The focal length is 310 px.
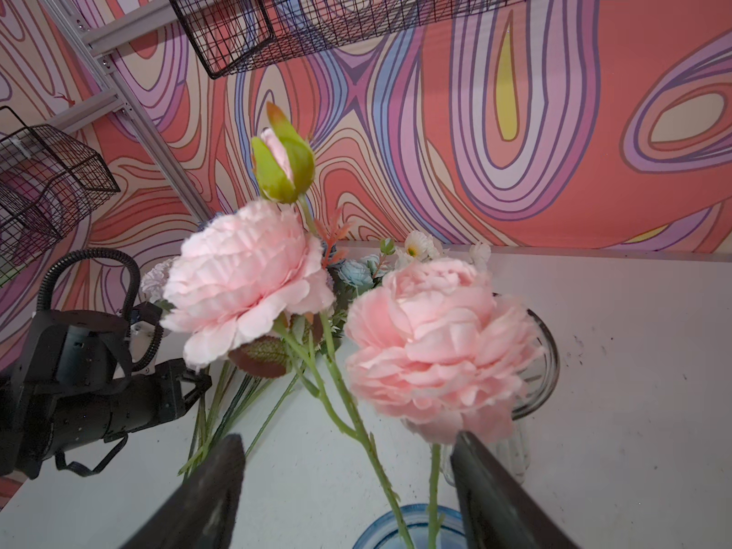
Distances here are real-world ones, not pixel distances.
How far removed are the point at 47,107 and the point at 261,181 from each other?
0.73 metres

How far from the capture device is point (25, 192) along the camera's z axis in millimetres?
501

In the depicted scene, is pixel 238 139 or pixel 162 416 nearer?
pixel 162 416

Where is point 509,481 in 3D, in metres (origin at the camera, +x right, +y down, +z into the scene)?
(0.033, 0.045, 0.073)

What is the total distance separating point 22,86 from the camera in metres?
0.51

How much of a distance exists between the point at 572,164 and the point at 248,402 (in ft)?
1.97

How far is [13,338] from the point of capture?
0.52 m

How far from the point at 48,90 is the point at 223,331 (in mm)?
771

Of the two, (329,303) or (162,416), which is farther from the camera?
(162,416)

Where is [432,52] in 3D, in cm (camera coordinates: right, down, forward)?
(9.2, -29.1, 43.6)

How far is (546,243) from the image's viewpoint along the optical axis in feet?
1.87

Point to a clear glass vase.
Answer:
[544, 371]

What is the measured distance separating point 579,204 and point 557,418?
31.4 cm

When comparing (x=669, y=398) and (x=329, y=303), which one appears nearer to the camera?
(x=329, y=303)

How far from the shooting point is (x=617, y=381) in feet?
1.27

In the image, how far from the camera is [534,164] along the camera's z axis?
1.603ft

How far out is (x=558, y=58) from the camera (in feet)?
1.30

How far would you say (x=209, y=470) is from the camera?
2.87 inches
